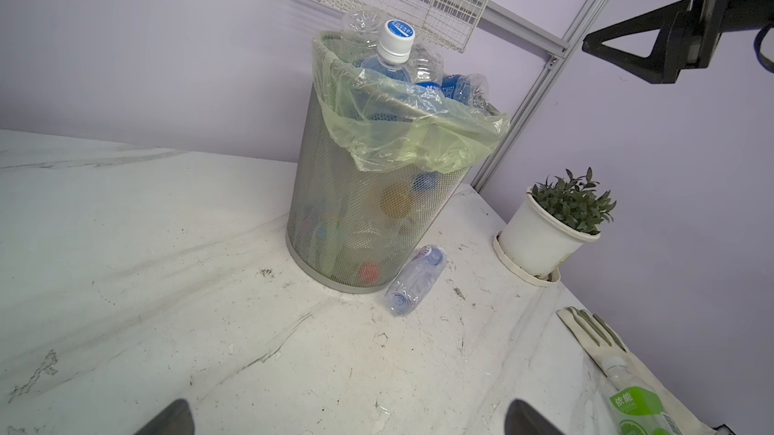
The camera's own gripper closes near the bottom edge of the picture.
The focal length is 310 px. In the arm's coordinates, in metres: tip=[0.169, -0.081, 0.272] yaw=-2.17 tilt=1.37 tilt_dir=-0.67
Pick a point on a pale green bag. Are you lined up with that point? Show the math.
Pale green bag: pixel (395, 133)
Spot straight below the gripper: below the picture
Gap right in the picture ≈ 0.049 m
Gap up in the picture ≈ 0.253 m
Picture right, in the arm's axes = (cos(yaw), sin(yaw)) = (cos(-2.17), sin(-2.17)) = (-0.564, -0.826)
Picture up, in the arm's axes = (-sin(yaw), cos(yaw)) = (0.826, -0.564)
Move = gap right × picture right + gap up × picture up = 0.049 × (-0.564, -0.826) + 0.253 × (0.826, -0.564) = (0.181, -0.183) m
Target = tip + move = (0.169, -0.081) + (0.181, -0.183) = (0.350, -0.264) m
Distance to move = √(0.181² + (-0.183)²) = 0.257 m
Lined up (within 0.02 m)? 0.257 ≥ 0.02, so no
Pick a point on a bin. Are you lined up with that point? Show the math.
Bin: pixel (348, 220)
Spot straight below the gripper: below the picture
Gap right in the picture ≈ 0.045 m
Gap up in the picture ≈ 0.287 m
Picture right, in the arm's axes = (cos(yaw), sin(yaw)) = (cos(-2.17), sin(-2.17)) = (-0.564, -0.826)
Picture up, in the arm's axes = (-sin(yaw), cos(yaw)) = (0.826, -0.564)
Move = gap right × picture right + gap up × picture up = 0.045 × (-0.564, -0.826) + 0.287 × (0.826, -0.564) = (0.212, -0.199) m
Target = tip + move = (0.169, -0.081) + (0.212, -0.199) = (0.381, -0.280) m
Distance to move = √(0.212² + (-0.199)²) = 0.291 m
Lined up (within 0.02 m)? 0.291 ≥ 0.02, so no
